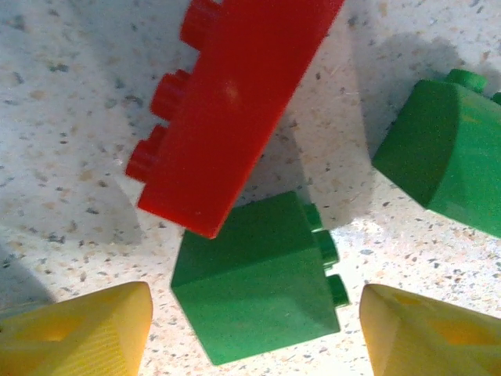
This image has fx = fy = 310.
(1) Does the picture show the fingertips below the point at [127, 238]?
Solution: Yes.
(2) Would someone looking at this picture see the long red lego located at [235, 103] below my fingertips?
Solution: No.
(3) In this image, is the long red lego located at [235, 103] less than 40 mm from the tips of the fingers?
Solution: No.
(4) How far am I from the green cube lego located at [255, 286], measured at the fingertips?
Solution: Roughly 1.7 cm.
